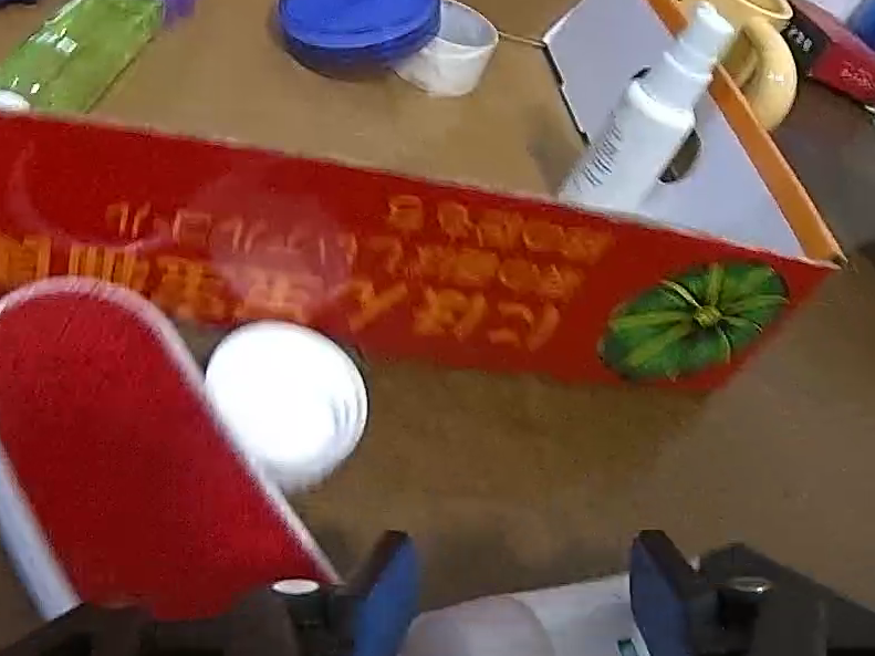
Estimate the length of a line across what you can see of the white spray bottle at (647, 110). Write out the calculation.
Actual span ≈ 2.7 cm
Edge pixels: (623, 94), (686, 136)
Apparent span = √((686 - 623)² + (136 - 94)²) = 76 px
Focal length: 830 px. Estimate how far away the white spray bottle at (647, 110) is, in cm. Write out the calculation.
Distance = focal length × actual span / apparent span = 830 × 2.7 / 76 = 29.5 cm
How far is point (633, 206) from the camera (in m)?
0.308
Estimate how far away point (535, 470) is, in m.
0.234
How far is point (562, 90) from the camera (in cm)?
38.7
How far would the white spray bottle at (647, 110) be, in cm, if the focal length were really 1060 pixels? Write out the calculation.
Distance = focal length × actual span / apparent span = 1060 × 2.7 / 76 = 37.7 cm
